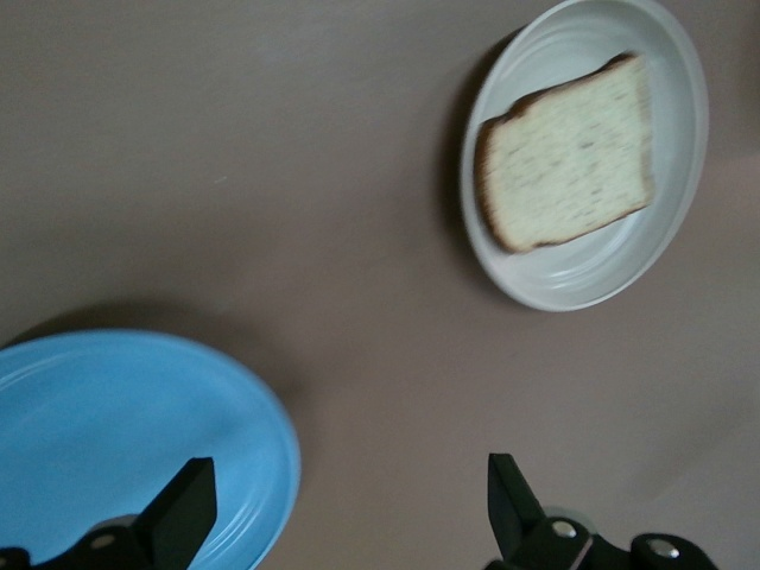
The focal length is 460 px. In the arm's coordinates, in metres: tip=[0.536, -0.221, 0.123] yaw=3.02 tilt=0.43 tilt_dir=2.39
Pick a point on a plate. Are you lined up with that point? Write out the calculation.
Plate: at (571, 276)
Spot straight below the gripper: (291, 327)
Error right in the picture ≈ 0.206 m
Error up in the picture ≈ 0.008 m
Picture right, in the arm's axes = (cos(yaw), sin(yaw)) = (cos(3.02), sin(3.02)) = (-0.993, 0.121)
Picture up, in the arm's axes = (-sin(yaw), cos(yaw)) = (-0.121, -0.993)
Move = error right × picture right + error up × picture up = 0.206 × (-0.993, 0.121) + 0.008 × (-0.121, -0.993) = (-0.206, 0.017) m
Target = tip + move = (0.536, -0.221) + (-0.206, 0.017) = (0.330, -0.204) m
Length of the move = √((-0.206)² + 0.017²) = 0.207 m
Lined up (within 0.02 m)? 0.207 ≥ 0.02, so no
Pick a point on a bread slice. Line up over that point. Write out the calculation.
Bread slice: at (563, 163)
Spot straight below the gripper: (291, 327)
Error right in the picture ≈ 0.185 m
Error up in the picture ≈ 0.089 m
Picture right, in the arm's axes = (cos(yaw), sin(yaw)) = (cos(3.02), sin(3.02)) = (-0.993, 0.121)
Picture up, in the arm's axes = (-sin(yaw), cos(yaw)) = (-0.121, -0.993)
Move = error right × picture right + error up × picture up = 0.185 × (-0.993, 0.121) + 0.089 × (-0.121, -0.993) = (-0.194, -0.066) m
Target = tip + move = (0.536, -0.221) + (-0.194, -0.066) = (0.342, -0.287) m
Length of the move = √((-0.194)² + (-0.066)²) = 0.205 m
Already lined up (within 0.02 m)? 0.205 ≥ 0.02, so no
